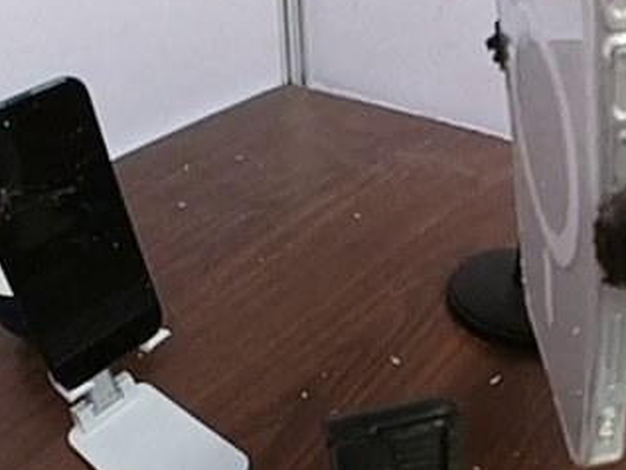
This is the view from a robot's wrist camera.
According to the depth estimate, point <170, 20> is 80.0 cm from the camera.
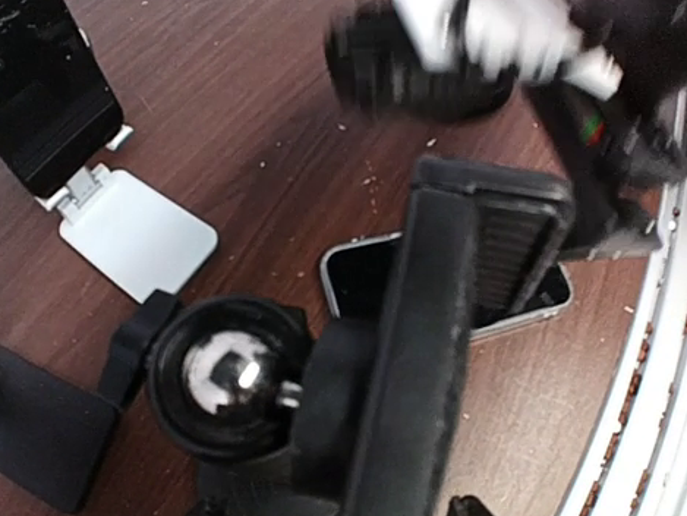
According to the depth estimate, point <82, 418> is 24.4 cm from the camera.
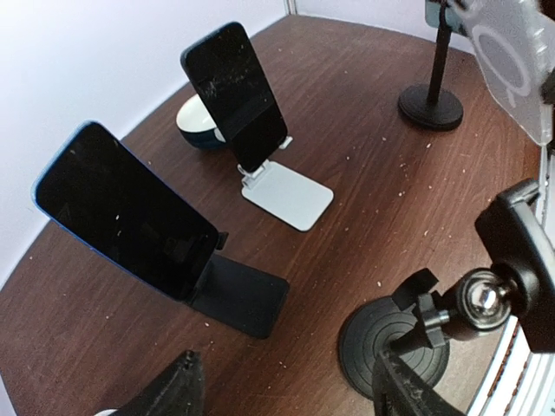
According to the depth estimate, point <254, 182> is 38.2 cm from the camera.
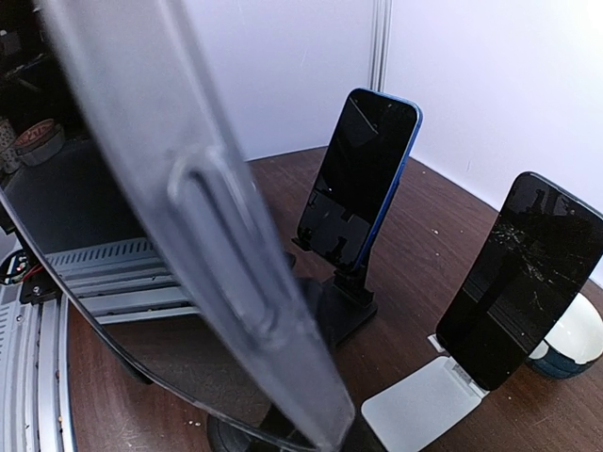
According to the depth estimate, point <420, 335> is 31.7 cm from the camera.
